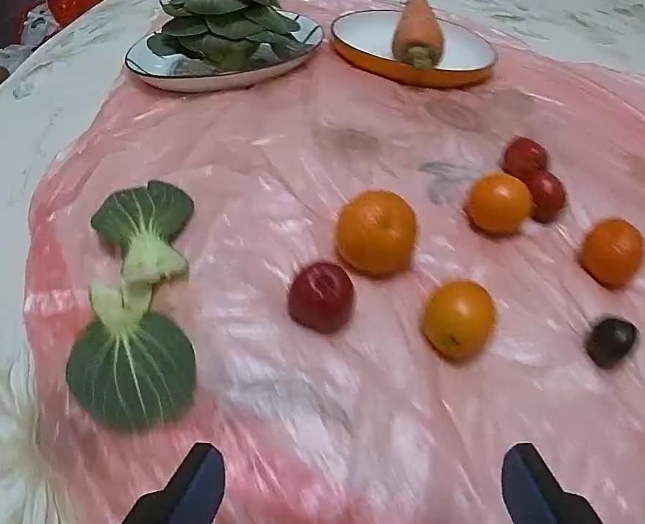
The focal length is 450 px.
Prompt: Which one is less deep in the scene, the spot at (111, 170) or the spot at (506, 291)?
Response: the spot at (506, 291)

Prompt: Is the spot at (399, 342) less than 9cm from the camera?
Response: no

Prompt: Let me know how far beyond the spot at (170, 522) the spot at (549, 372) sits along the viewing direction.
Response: 12.7cm

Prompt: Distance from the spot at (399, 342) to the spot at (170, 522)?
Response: 15.6cm

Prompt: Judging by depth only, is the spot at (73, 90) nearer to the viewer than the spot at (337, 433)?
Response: no

